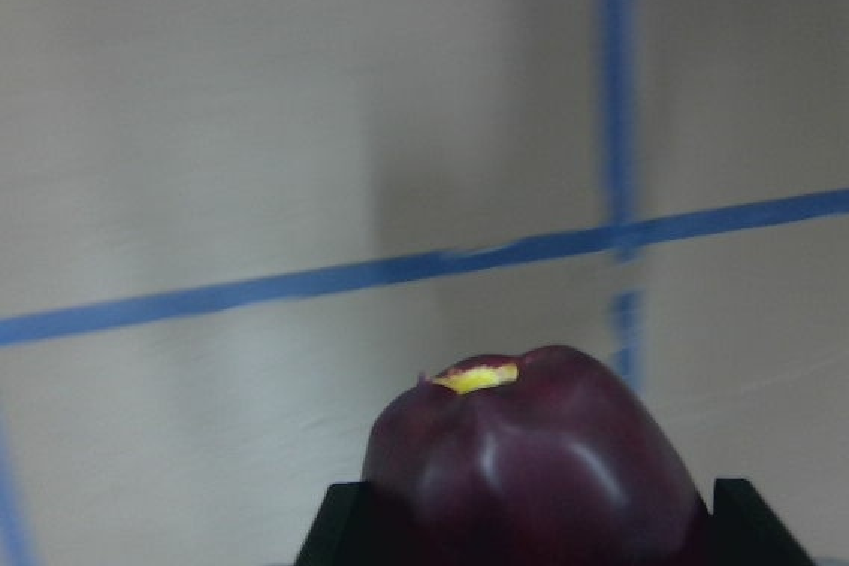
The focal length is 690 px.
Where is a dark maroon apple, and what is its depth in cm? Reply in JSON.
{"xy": [532, 493], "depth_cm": 14.0}
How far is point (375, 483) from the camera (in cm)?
15.1
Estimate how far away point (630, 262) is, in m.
0.263
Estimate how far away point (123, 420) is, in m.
0.249
